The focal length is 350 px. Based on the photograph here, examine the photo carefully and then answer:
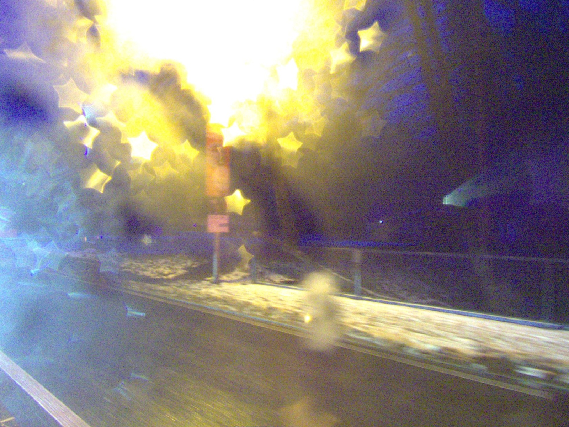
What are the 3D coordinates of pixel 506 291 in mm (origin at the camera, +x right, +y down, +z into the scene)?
(8598, 2956, 14443)

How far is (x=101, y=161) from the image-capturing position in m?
72.4

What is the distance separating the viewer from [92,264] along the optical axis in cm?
1221

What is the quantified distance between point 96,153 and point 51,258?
62199mm

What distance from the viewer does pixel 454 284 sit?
1358 cm

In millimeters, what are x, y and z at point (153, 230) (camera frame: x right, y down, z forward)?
(-16591, 2084, 43843)

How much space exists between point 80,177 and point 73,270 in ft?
215

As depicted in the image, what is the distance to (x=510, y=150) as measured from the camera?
1967cm

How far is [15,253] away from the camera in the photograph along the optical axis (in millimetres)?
17218

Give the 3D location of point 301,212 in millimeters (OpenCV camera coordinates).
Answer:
(614, -38, 12844)

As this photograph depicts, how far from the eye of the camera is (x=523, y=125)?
19.4 metres

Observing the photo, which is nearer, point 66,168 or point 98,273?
point 98,273

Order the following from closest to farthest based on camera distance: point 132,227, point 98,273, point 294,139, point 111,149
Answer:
point 98,273 < point 294,139 < point 132,227 < point 111,149

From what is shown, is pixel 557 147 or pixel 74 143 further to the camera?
pixel 74 143

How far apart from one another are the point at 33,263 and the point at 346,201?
40.9 meters

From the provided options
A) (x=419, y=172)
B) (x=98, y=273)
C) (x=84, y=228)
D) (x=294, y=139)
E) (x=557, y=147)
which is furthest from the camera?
(x=84, y=228)

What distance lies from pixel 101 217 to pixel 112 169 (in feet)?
107

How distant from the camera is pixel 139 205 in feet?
151

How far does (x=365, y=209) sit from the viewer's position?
5151 centimetres

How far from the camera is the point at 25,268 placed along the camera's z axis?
39.1ft

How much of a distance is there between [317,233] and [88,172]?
52.6 metres

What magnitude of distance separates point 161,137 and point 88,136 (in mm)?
72584

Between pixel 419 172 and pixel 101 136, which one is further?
pixel 101 136
